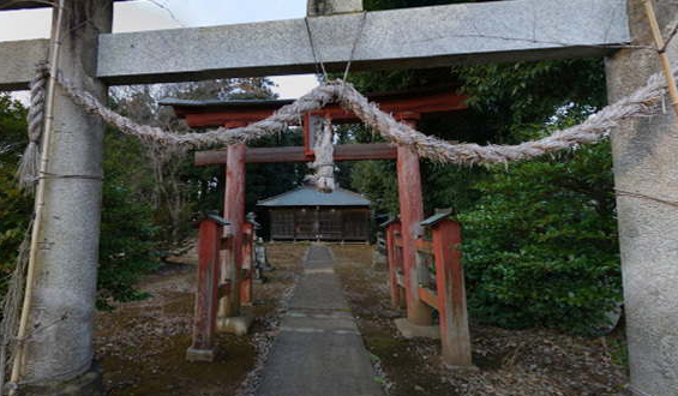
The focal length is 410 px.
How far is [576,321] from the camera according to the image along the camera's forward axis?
5.88 m

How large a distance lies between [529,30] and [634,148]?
80 cm

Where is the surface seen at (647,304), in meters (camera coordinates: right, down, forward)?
(1.50, 0.51, 2.11)

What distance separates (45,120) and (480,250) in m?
5.11

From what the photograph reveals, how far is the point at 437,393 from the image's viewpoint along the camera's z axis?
13.8 feet

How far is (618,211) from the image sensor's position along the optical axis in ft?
6.93

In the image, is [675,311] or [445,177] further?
[445,177]

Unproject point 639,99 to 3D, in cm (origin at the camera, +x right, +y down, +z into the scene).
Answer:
(144, -50, 202)

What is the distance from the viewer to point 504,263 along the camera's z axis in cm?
543

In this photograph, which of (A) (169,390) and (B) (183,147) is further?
(A) (169,390)

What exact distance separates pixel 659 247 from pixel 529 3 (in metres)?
1.42

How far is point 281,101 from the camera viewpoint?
21.9 ft

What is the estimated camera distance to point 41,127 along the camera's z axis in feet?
7.35

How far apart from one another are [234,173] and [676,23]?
5798 mm

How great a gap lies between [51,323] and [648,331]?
3.09 m

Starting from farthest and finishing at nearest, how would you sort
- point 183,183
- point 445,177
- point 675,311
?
point 183,183 > point 445,177 > point 675,311

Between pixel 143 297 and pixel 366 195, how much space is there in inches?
596

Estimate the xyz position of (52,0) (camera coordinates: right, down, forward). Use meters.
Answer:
(-1.78, -1.23, 2.37)

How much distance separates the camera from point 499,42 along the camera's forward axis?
2206 millimetres

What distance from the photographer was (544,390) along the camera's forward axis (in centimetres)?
435

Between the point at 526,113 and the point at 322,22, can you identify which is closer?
the point at 322,22

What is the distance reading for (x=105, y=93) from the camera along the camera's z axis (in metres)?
2.54

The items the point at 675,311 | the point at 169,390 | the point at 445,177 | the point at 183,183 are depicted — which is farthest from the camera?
the point at 183,183
